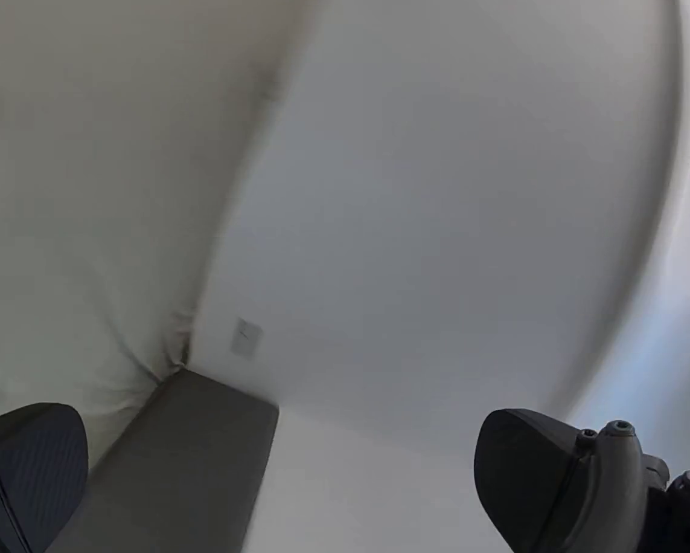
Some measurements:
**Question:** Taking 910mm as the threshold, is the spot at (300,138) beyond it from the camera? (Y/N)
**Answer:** Y

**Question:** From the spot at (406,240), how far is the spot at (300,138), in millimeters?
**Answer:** 566mm

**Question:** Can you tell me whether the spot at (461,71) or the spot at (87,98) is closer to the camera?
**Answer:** The spot at (87,98)

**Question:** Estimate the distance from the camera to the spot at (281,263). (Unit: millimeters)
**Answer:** 1328mm

